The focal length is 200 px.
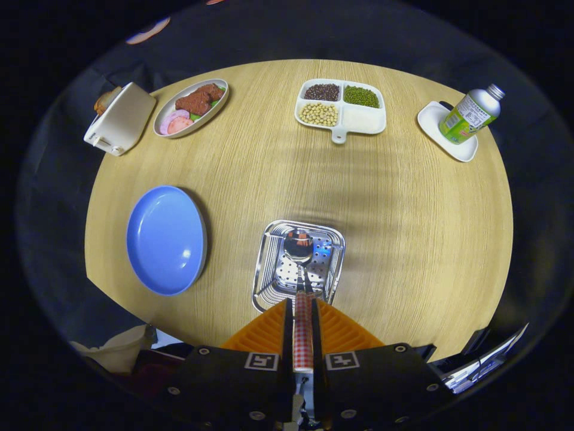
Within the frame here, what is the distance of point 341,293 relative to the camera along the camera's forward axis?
0.24 meters

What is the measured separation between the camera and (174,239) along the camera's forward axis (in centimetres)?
29.7

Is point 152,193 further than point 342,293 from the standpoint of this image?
Yes

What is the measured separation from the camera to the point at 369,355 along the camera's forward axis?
0.06 metres

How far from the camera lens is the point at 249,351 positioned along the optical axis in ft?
0.24

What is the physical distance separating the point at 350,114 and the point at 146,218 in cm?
42.7

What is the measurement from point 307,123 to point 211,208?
0.22m

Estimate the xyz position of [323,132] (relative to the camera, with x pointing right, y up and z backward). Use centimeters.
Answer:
(5.6, 15.5, -28.9)

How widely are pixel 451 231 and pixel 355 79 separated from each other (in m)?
0.39

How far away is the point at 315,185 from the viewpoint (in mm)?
274

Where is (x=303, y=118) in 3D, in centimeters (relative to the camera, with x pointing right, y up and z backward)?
(2.4, 18.2, -28.5)

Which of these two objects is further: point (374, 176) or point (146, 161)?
point (146, 161)

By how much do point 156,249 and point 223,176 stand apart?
19.9 centimetres

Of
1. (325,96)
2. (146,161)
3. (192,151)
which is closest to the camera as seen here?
(325,96)

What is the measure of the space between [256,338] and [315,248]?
17.3 centimetres

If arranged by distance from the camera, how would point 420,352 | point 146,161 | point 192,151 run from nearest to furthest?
1. point 420,352
2. point 192,151
3. point 146,161

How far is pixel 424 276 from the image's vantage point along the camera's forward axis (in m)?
0.22

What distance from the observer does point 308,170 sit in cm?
28.1

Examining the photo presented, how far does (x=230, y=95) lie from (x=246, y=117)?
112mm

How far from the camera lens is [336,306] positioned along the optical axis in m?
0.23

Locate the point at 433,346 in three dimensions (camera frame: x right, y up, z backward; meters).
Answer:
(0.241, -0.252, -0.179)

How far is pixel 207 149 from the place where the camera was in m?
0.33
